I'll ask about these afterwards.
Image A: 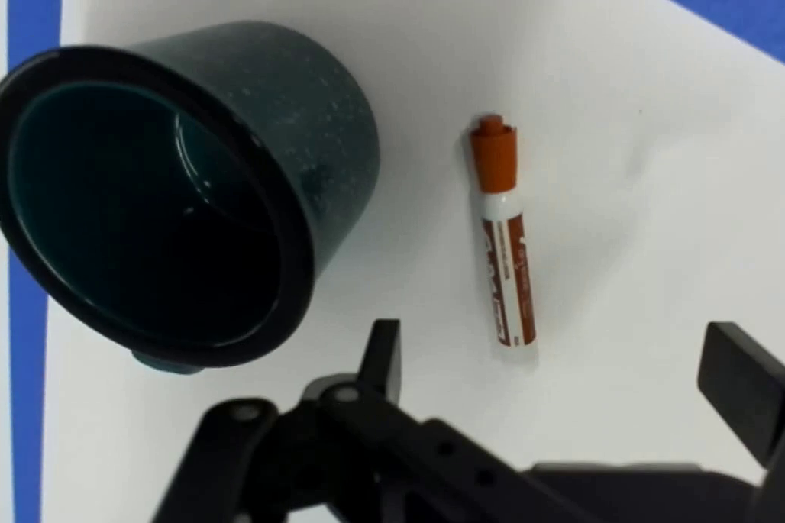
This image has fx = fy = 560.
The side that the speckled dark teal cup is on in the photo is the left.
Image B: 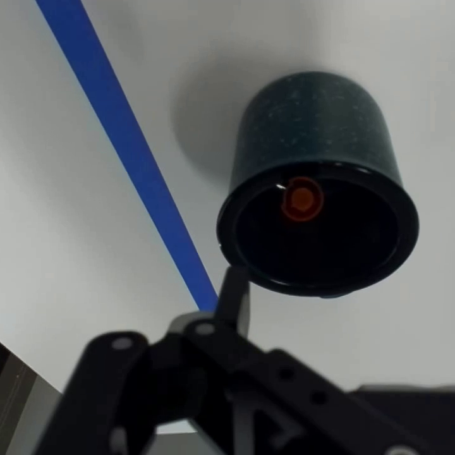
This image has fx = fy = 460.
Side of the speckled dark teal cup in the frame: right.
